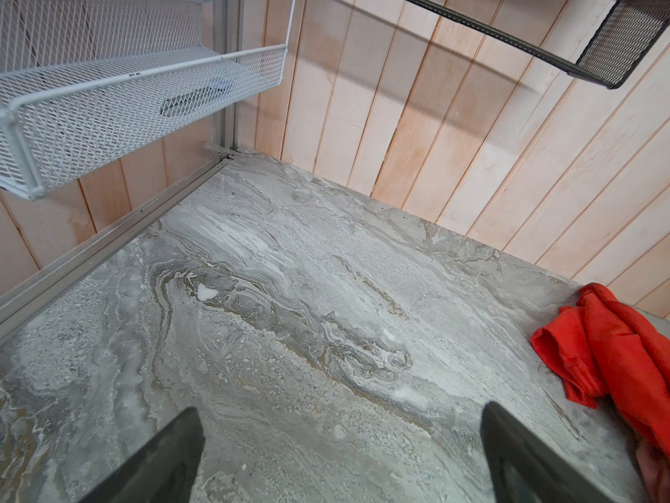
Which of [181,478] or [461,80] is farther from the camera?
[461,80]

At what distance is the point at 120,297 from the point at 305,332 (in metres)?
0.173

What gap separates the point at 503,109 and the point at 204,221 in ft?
1.500

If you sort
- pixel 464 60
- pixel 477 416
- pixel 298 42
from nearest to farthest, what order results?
pixel 477 416
pixel 464 60
pixel 298 42

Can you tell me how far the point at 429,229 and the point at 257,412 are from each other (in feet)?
1.261

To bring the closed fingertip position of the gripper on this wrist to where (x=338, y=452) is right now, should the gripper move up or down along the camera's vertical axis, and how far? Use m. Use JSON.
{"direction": "down", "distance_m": 0.097}

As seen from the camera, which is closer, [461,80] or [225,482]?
[225,482]

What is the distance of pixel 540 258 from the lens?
53.1cm

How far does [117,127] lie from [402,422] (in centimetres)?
30.2

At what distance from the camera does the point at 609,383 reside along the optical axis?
0.305 m

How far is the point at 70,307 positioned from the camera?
9.69 inches

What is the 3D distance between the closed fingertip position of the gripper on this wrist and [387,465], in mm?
176

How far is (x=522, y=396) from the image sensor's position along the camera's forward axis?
12.00 inches

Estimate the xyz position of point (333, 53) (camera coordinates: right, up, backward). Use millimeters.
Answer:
(-2, 283, -438)

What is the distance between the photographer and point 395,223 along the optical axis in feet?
1.565

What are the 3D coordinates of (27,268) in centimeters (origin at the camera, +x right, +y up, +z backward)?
(-31.5, -1.7, -29.6)

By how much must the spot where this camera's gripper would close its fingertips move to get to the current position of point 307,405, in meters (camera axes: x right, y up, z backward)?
(-0.025, -0.071, -0.147)

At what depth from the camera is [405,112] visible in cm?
45.7

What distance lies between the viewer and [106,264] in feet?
0.928

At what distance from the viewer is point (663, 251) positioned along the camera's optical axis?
1.552ft

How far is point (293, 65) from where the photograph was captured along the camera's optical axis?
1.507 ft

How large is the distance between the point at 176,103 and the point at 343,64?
0.957 ft

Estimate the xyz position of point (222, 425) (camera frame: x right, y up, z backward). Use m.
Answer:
(-0.086, -0.124, -0.215)

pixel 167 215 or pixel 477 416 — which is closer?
pixel 477 416

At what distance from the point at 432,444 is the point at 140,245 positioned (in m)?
0.347

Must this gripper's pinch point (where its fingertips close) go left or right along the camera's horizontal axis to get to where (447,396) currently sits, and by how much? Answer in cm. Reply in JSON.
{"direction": "right", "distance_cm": 11.3}

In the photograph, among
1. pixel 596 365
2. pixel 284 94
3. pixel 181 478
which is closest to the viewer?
pixel 181 478
